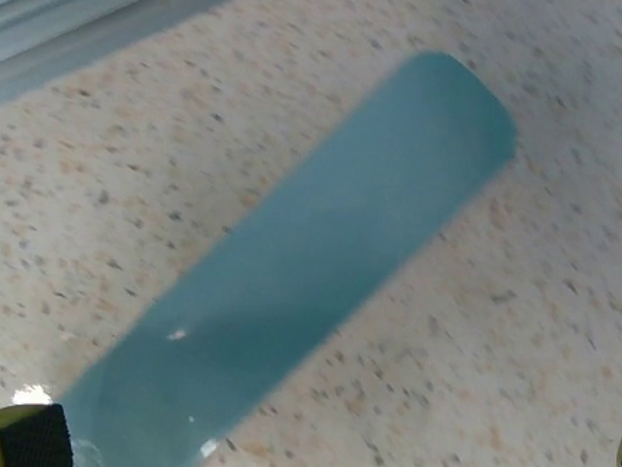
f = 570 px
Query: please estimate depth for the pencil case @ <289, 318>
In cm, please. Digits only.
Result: 17.9
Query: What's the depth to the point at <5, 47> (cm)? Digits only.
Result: 18.7
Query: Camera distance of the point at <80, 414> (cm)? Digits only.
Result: 17.3
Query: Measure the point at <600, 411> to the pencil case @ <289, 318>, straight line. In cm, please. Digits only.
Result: 10.8
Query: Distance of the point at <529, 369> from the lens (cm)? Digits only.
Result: 18.3
